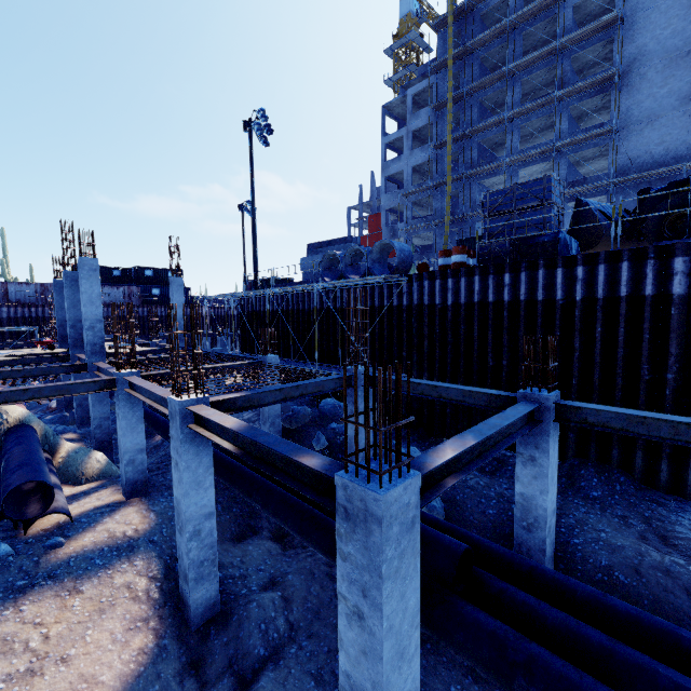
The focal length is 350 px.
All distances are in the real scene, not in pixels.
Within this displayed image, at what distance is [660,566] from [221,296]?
24.0 meters

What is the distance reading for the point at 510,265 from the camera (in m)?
11.1

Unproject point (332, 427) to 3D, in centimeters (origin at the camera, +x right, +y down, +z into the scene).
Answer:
(-56, 339, 1436)

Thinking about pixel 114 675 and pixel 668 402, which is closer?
pixel 114 675

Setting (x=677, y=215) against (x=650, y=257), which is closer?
(x=650, y=257)

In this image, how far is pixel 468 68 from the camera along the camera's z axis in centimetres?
3522

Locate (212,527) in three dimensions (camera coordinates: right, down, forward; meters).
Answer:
(-2.78, 3.79, 7.19)

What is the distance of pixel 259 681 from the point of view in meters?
6.04

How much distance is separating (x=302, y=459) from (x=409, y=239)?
40.9 meters

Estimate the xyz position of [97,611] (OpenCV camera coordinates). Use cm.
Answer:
(-496, 533, 692)

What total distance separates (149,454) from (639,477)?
725 inches

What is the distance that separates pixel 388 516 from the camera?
312 centimetres

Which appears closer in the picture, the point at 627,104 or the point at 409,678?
the point at 409,678

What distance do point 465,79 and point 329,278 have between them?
31891 mm

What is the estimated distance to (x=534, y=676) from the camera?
4.28 m

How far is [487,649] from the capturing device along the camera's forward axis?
4.67 metres

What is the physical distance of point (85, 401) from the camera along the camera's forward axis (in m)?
17.8

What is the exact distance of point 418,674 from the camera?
3.62 m

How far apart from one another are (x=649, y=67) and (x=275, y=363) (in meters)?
35.2

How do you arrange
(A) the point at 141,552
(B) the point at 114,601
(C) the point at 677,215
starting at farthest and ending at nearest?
(C) the point at 677,215 > (A) the point at 141,552 > (B) the point at 114,601

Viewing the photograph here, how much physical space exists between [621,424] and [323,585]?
276 inches

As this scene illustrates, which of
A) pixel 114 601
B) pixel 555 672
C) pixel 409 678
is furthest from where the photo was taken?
pixel 114 601

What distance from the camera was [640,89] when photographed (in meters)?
26.1
